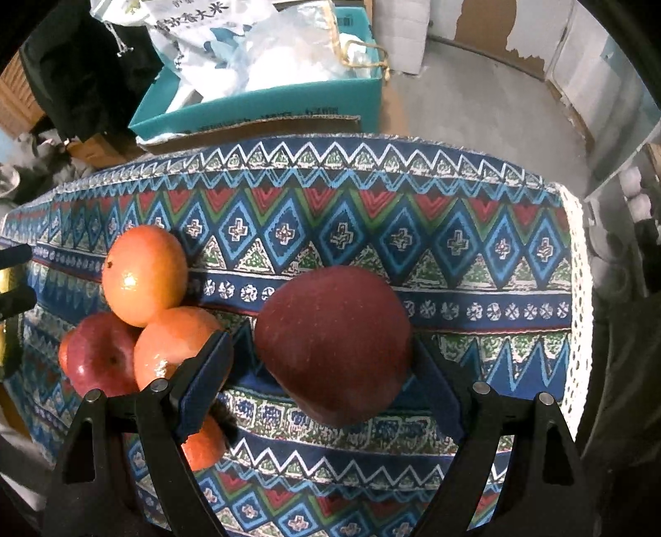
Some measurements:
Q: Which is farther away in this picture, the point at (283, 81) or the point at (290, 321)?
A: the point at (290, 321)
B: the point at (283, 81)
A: B
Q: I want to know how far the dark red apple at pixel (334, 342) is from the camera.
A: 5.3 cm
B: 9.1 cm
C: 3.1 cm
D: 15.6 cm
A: B
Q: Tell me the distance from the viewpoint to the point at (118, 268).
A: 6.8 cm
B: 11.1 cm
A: B
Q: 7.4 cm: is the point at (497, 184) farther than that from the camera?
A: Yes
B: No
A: A
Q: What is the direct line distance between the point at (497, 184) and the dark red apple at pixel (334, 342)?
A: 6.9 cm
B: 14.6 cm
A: B
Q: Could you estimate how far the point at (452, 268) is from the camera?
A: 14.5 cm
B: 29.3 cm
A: A
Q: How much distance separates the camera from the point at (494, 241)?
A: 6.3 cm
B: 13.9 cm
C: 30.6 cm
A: B
